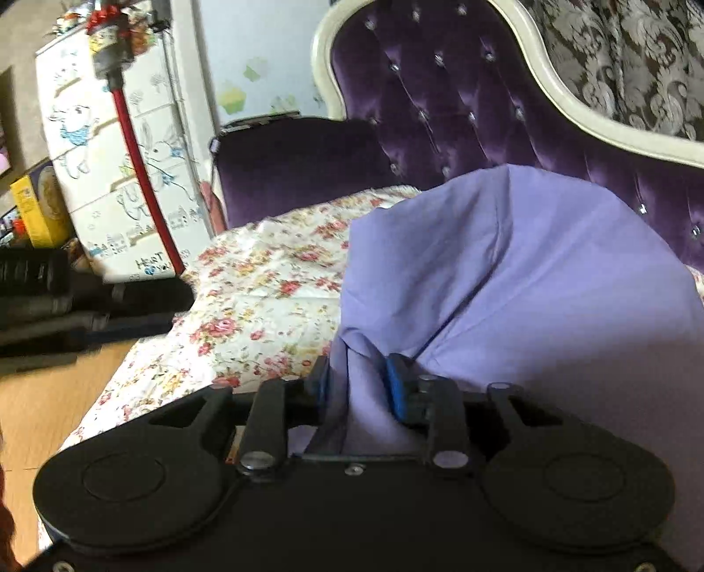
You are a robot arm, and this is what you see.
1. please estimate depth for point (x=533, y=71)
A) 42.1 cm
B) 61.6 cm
A) 42.1 cm
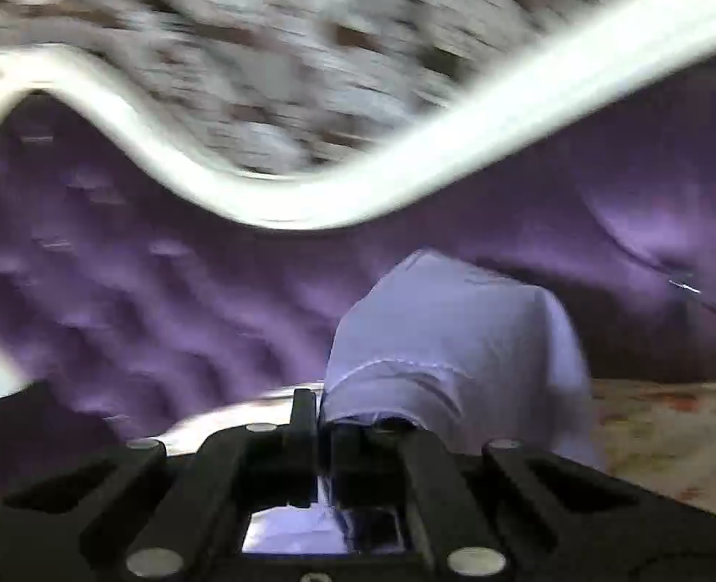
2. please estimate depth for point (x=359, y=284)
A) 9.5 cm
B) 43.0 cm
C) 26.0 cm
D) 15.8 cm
B) 43.0 cm
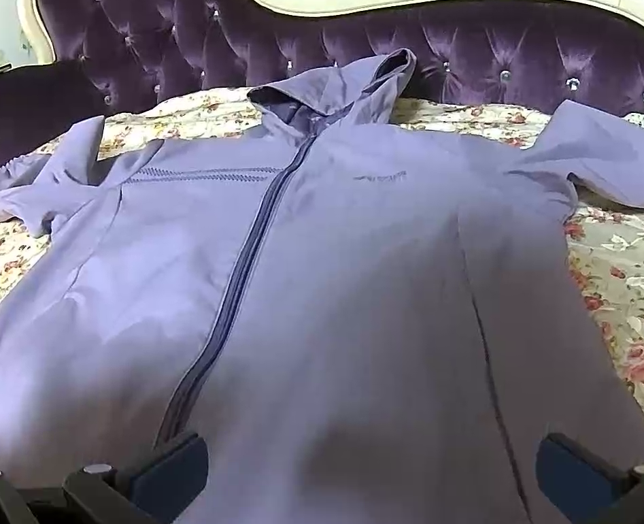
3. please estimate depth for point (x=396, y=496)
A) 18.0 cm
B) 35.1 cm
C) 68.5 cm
A) 18.0 cm
